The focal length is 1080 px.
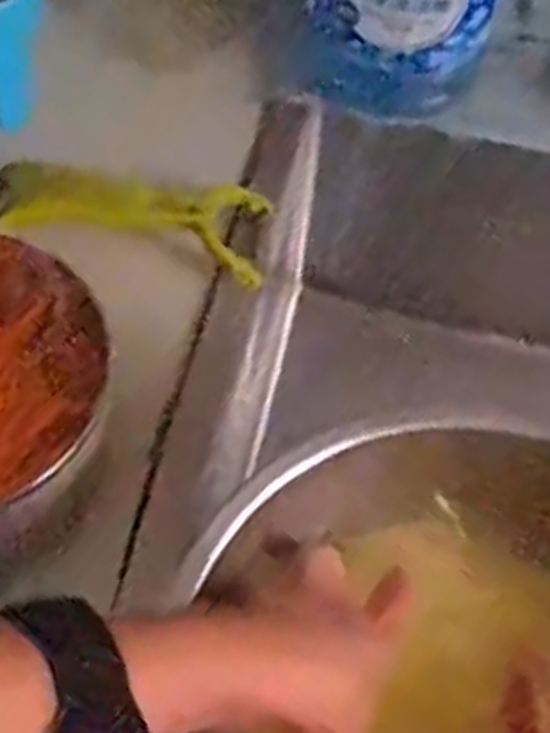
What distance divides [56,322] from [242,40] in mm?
265

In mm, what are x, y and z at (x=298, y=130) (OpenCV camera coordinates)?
(15, -157, 718)

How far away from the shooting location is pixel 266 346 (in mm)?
810

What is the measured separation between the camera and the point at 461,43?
67.1cm

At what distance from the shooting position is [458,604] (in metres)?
0.495

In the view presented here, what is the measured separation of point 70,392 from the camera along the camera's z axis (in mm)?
535

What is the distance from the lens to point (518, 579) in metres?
0.493

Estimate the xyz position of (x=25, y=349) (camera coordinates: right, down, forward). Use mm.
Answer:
(-125, -9, 530)

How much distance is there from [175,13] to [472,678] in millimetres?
439

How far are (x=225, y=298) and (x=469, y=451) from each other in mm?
185

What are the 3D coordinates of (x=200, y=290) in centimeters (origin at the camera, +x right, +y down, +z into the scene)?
(-4.4, -4.4, 62.0)

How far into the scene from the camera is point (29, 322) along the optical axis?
531 mm

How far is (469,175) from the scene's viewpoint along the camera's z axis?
74.5cm

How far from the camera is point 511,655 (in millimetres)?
481

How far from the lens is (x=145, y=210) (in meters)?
0.626
